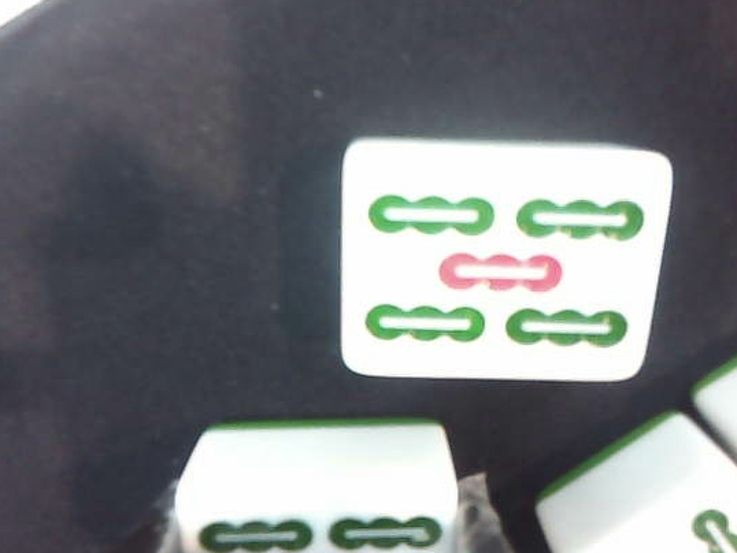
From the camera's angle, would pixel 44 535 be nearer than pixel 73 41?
No

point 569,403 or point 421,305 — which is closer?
point 421,305

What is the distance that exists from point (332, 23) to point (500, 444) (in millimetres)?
81

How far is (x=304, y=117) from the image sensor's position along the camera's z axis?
0.102 m

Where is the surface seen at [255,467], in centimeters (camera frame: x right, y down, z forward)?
(-1.8, 3.0, 10.0)

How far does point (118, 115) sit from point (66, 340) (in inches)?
1.63

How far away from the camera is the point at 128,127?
103 mm

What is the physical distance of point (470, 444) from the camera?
0.119 metres

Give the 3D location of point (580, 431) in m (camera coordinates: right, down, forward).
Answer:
(0.040, 0.029, 0.118)

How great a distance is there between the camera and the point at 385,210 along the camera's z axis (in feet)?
0.280

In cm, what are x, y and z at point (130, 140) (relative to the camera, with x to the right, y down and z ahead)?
(-3.9, -2.3, 10.4)

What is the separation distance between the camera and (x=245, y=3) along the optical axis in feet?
0.321

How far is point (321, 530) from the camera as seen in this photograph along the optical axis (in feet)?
0.314

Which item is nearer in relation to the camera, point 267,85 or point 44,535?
point 267,85

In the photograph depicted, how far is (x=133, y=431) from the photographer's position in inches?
4.67

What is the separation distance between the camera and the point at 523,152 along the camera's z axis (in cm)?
8.4

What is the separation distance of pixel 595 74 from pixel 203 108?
6.4cm

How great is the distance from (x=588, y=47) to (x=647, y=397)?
0.064 meters

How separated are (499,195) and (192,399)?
6.9 cm

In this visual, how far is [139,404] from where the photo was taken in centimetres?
11.7
